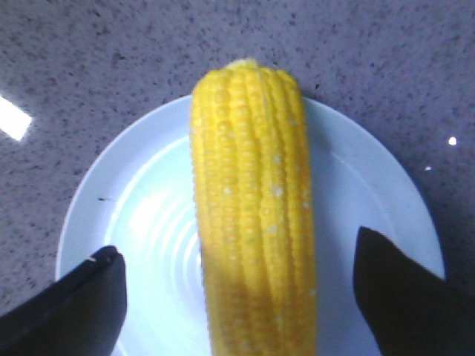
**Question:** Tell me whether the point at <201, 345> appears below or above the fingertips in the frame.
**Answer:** The point at <201, 345> appears below the fingertips in the frame.

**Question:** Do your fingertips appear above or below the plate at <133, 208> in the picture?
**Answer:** The fingertips appear below the plate at <133, 208> in the picture.

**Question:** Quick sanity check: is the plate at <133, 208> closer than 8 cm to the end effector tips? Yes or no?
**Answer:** No

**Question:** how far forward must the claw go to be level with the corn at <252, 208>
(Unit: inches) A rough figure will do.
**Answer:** It's 1 in.

